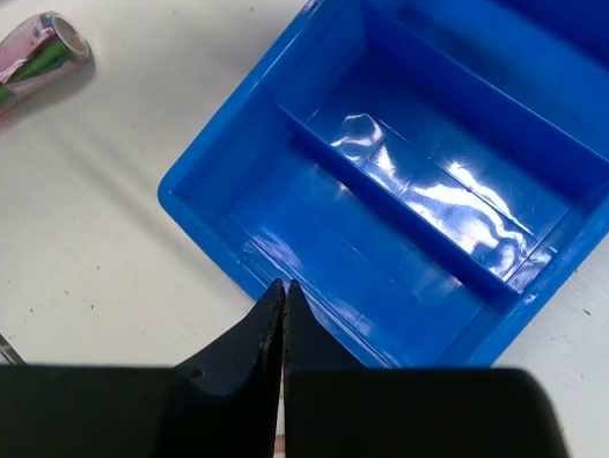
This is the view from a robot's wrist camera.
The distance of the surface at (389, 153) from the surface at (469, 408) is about 0.300 m.
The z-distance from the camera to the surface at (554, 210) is 0.288 m.
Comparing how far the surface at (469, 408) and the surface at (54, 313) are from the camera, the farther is the surface at (54, 313).
